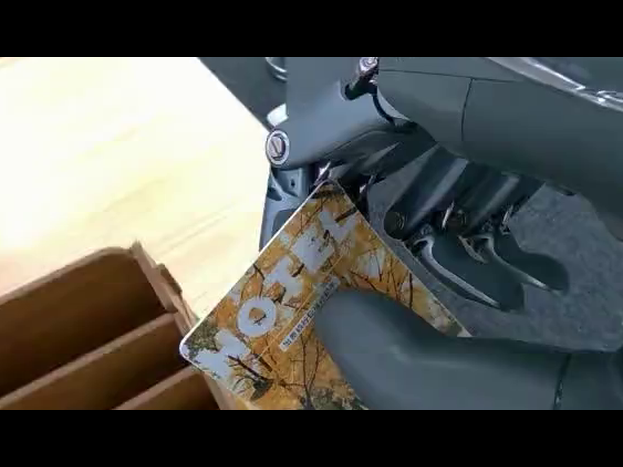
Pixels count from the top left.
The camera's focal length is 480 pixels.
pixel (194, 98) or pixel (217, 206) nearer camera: Pixel (217, 206).
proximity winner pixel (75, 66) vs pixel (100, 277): Pixel (100, 277).
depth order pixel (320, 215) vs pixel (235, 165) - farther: Pixel (235, 165).
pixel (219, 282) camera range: 33.5 centimetres.
